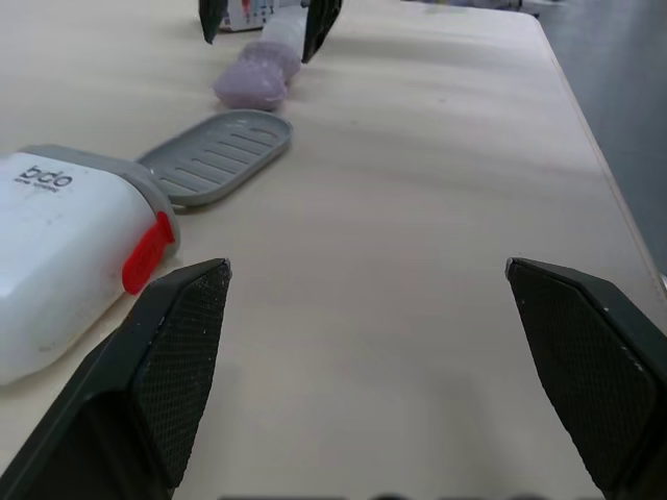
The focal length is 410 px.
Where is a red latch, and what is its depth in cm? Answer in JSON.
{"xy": [144, 259], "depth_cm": 14.2}
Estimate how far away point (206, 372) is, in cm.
8.4
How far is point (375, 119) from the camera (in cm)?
28.3
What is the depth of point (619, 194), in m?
0.23
